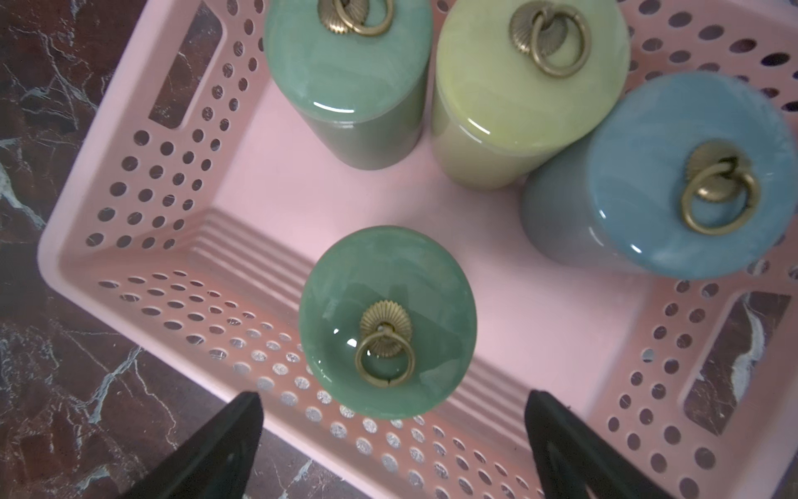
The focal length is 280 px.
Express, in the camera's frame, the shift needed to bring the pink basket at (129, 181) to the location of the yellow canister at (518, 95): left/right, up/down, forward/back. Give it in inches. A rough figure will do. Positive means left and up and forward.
[-8, 1, -2]
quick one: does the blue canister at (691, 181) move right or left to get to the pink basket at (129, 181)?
left
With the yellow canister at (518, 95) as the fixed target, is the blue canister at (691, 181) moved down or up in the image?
up
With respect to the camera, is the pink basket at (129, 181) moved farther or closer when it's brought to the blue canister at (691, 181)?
closer
